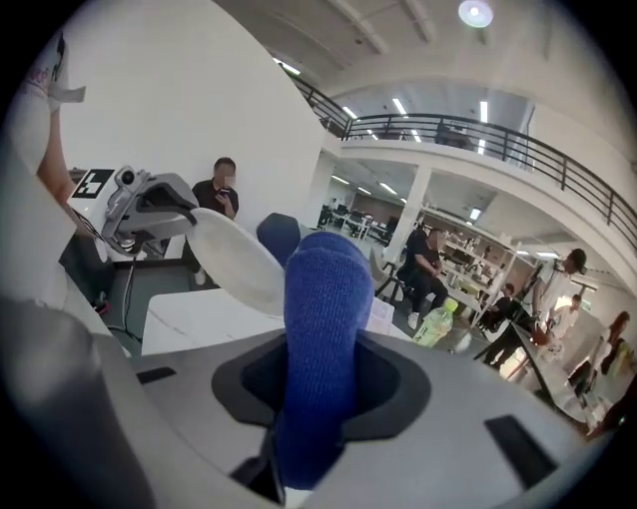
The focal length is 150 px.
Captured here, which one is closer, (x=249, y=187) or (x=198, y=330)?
(x=198, y=330)

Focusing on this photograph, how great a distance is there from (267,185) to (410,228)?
268.1cm

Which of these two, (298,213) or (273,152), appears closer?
(273,152)

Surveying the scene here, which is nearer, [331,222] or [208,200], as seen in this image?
[208,200]

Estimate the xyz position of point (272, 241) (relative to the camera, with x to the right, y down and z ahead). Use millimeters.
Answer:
(-442, -129, 1399)

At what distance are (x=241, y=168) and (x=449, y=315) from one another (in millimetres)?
1954

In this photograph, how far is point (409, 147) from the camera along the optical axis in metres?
2.344

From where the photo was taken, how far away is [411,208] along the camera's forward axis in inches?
101.24

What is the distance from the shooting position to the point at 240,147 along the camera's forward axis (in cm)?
129.5

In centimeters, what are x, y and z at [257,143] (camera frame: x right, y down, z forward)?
(-68.4, -123.3, 138.3)

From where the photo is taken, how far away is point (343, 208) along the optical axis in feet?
18.829

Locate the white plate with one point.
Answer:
[233, 260]

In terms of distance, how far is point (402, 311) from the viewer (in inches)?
78.31

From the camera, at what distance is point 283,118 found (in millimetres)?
1401

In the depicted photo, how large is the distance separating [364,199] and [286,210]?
4.948 meters

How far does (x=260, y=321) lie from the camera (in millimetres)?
384

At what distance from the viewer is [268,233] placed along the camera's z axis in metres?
1.400

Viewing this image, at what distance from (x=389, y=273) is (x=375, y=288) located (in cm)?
41.4
